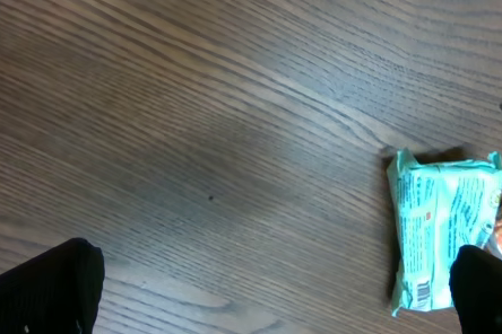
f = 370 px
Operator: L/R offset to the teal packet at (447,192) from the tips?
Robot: 110mm right.
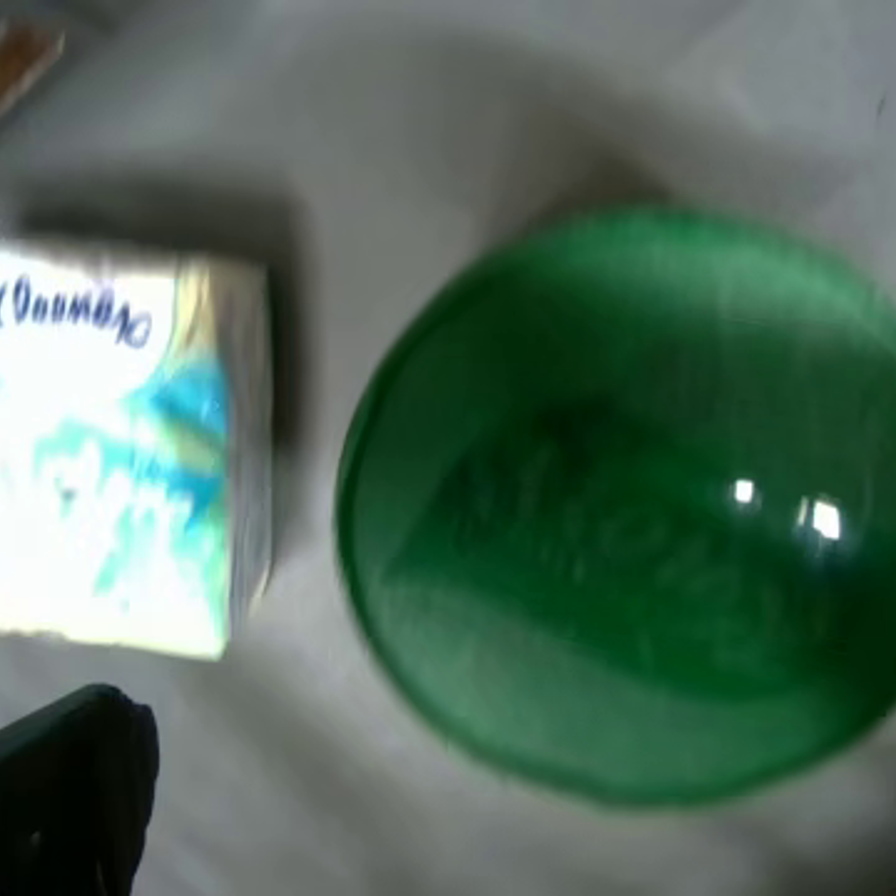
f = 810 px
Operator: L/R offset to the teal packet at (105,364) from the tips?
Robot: 72mm left.
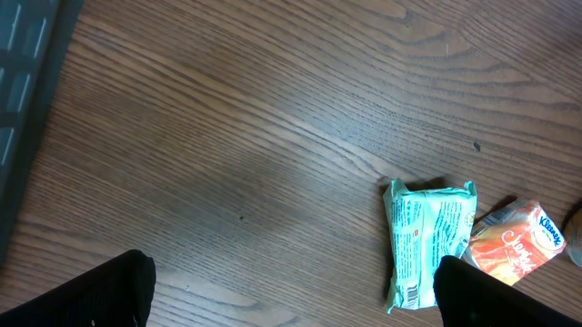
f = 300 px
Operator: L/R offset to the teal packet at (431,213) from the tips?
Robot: 110mm right.
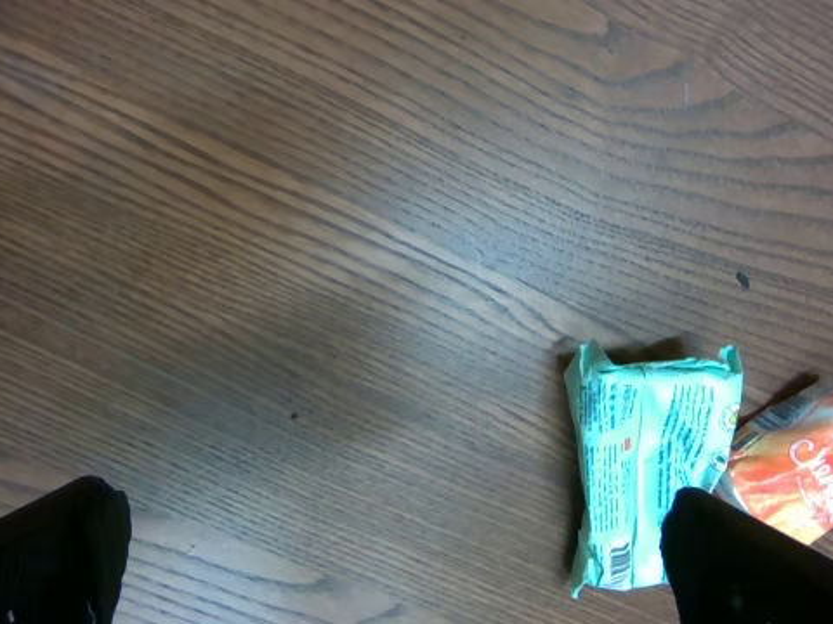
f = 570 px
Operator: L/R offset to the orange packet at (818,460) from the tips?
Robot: 191mm right.
